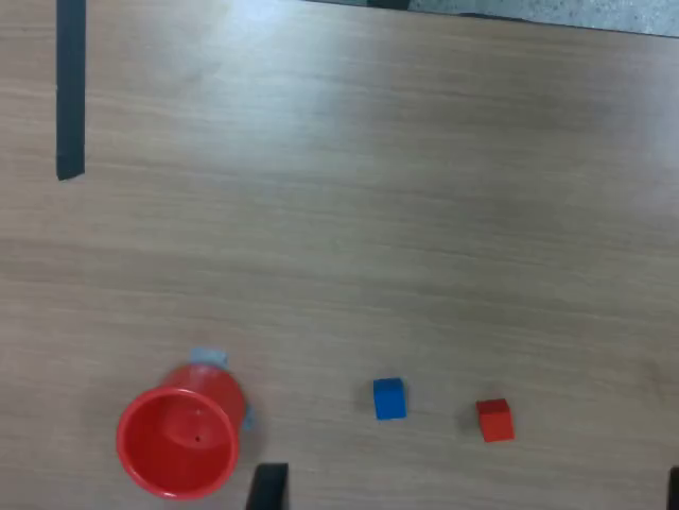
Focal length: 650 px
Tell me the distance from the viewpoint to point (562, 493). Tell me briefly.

578 mm or so.

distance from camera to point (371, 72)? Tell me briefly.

I'd say 509 mm.

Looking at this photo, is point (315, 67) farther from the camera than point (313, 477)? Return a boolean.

false

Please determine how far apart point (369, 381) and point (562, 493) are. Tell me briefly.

About 198 mm.

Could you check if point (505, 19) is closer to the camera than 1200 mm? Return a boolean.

true

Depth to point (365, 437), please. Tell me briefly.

Its depth is about 575 mm.

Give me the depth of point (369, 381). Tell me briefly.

Roughly 564 mm from the viewpoint.

